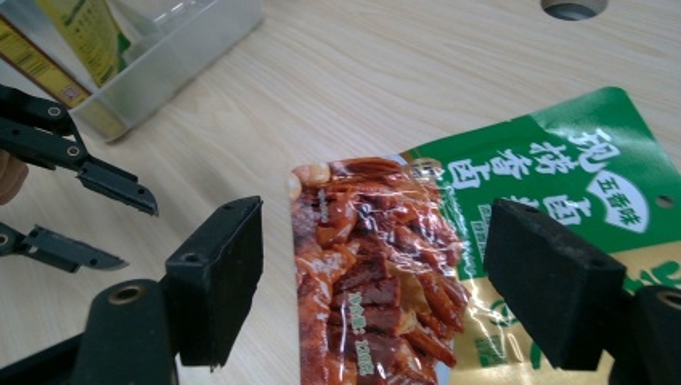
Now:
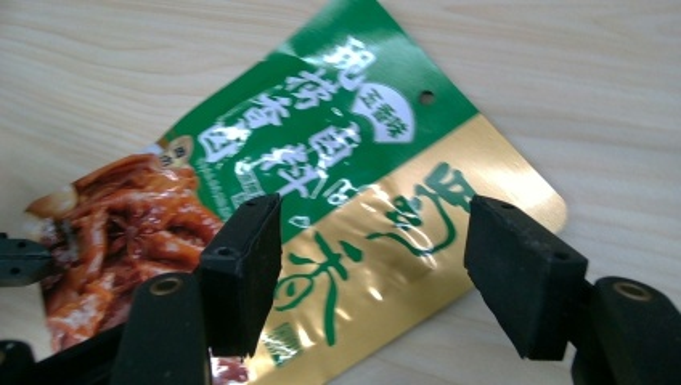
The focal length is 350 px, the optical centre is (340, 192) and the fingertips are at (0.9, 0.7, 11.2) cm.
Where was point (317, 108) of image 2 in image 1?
[553, 176]
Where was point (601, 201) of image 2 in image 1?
out of view
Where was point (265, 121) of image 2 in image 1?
[507, 171]
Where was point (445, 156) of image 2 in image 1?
[676, 257]
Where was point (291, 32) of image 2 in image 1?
[542, 107]
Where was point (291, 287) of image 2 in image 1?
[505, 310]
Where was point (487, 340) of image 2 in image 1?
out of view
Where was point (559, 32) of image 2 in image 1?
out of view
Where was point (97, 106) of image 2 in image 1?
[351, 109]
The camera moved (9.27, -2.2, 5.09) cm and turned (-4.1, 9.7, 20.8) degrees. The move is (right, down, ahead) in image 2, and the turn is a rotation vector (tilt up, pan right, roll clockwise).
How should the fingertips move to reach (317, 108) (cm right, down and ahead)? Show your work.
In image 1: (553, 176)
Lens distortion: small
Corrected for the turn = (553, 176) rotated by (4.1, -9.7, -20.8) degrees = (460, 94)
Shift in x = 460 - 317 = 143 px
Pixels from centre = 460 - 340 = 120 px
Depth = (focal length * move right - pixels from centre * move ahead) / shift = (350 * 9.27 - 120 * 5.09) / 143 = (3244.5 - 610.8) / 143 = 2633.7 / 143 = 18.4 cm
Right of the camera = (x - centre x) * depth / focal length = (317 - 340) * 18.4 / 350 = -1.2 cm
Down from the camera = (y - centre y) * depth / focal length = (108 - 192) * 18.4 / 350 = -4.4 cm
From the fingertips = (right, down, depth) - fingertips = (-1.2, -4.4, 18.4) - (0.9, 0.7, 11.2) = (-2.1, -5.1, 7.2) cm
Is that point where the fingertips would close? no
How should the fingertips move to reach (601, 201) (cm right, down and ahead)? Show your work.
In image 1: out of view, so can't triangulate
Depth ≈ 14.1 cm
Right of the camera = (x - centre x) * depth / focal length = (601 - 340) * 14.1 / 350 = 10.5 cm
Down from the camera = (y - centre y) * depth / focal length = (201 - 192) * 14.1 / 350 = 0.4 cm
From the fingertips = (right, down, depth) - fingertips = (10.5, 0.4, 14.1) - (0.9, 0.7, 11.2) = (9.6, -0.3, 2.9) cm
Is that point where the fingertips would close? no
